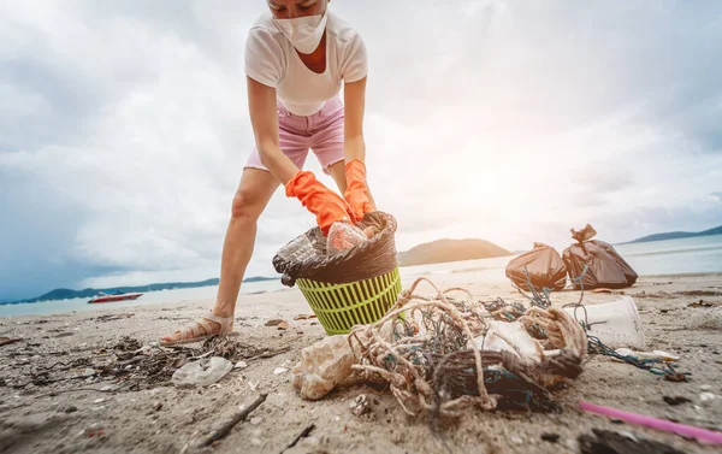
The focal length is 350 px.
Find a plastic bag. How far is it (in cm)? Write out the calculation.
Position in the image: (342, 260)
Edge pixels: (276, 269), (395, 242)
Span in the image = √((395 − 276)² + (269 − 242)²) = 122 px
True span ≈ 28.4 cm
Depth = focal length × true span / span in the image = 350 × 28.4 / 122 = 81.5 cm
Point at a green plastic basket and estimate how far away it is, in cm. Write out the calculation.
Position in the image: (351, 300)
Edge pixels: (311, 307), (400, 292)
Span in the image = √((400 − 311)² + (307 − 292)²) = 90 px
True span ≈ 22.1 cm
Depth = focal length × true span / span in the image = 350 × 22.1 / 90 = 85.9 cm
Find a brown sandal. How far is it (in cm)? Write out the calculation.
Position in the image: (202, 328)
Edge pixels: (160, 342), (232, 320)
Span in the image = √((232 − 160)² + (342 − 320)²) = 75 px
True span ≈ 23.9 cm
Depth = focal length × true span / span in the image = 350 × 23.9 / 75 = 111.5 cm
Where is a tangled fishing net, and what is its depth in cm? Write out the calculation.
Position in the image: (461, 355)
Edge pixels: (350, 346), (584, 358)
Span in the image = √((584 − 350)² + (358 − 346)²) = 234 px
True span ≈ 35.2 cm
Depth = focal length × true span / span in the image = 350 × 35.2 / 234 = 52.6 cm
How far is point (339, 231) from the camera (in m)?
0.883
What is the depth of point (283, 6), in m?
0.946
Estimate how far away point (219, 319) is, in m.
1.153
